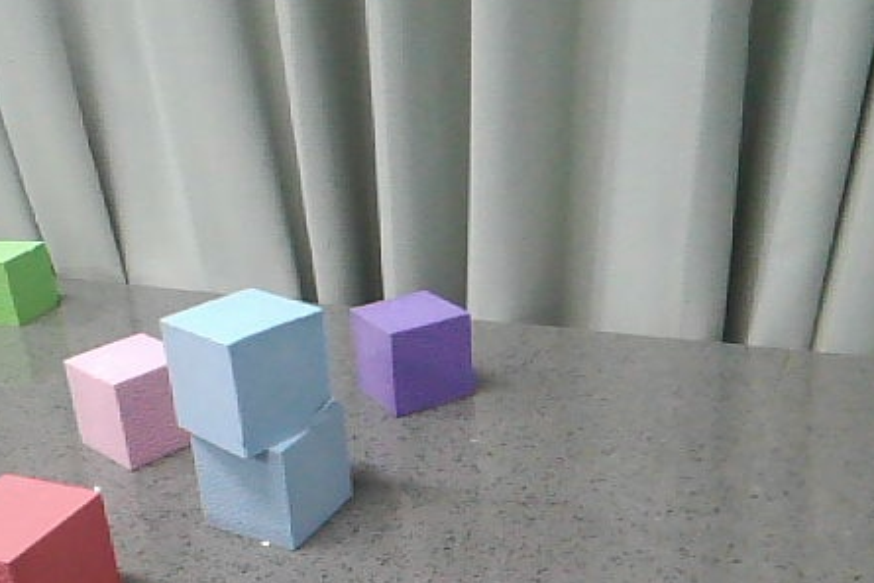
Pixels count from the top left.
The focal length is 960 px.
**How wide do my fingers need to spread to hold the purple cube seen at [415, 338]? [centimeters] No need to be exact.**
Somewhere near 8 cm.

**Judging by the image, how wide do you think the blue block seen at [248, 368] is? [centimeters] No need to be exact.**
Looks like 8 cm.

**what is distance of the blue block seen at [248, 368] to the camera
[centimeters] No need to be exact.**
The camera is 46 cm from the blue block seen at [248, 368].

**Tell me how far into the scene the purple cube seen at [415, 338] sits, measured from the camera. [centimeters] No need to be exact.**
Roughly 62 cm.

**camera to the textured red cube seen at [16, 564] distance pls
[centimeters] No need to be exact.**
It's roughly 41 cm from the lens.

